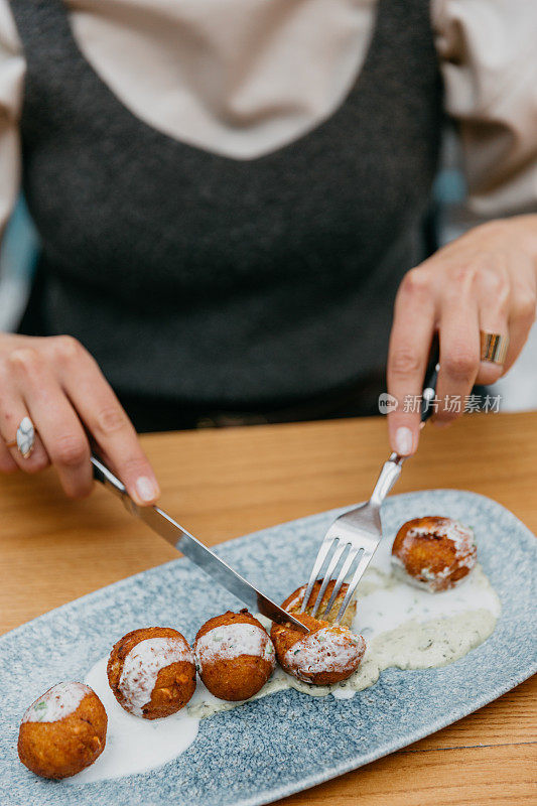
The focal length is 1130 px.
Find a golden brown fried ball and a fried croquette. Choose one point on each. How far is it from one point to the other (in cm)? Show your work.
Golden brown fried ball: at (152, 672), depth ~ 50.4 cm
Fried croquette: at (62, 730), depth ~ 48.2 cm
Gap across the image ~ 4.1 cm
Depth gap = 50.4 - 48.2 = 2.2 cm
Total distance = sqrt(gap across the image**2 + depth gap**2) = sqrt(4.1**2 + 2.2**2) = 4.7 cm
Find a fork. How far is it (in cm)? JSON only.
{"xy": [361, 526], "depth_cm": 58.6}
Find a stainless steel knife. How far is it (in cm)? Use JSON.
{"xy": [195, 551], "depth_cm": 56.3}
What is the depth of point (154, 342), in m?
0.780
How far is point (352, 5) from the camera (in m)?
0.712
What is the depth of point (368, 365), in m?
0.816
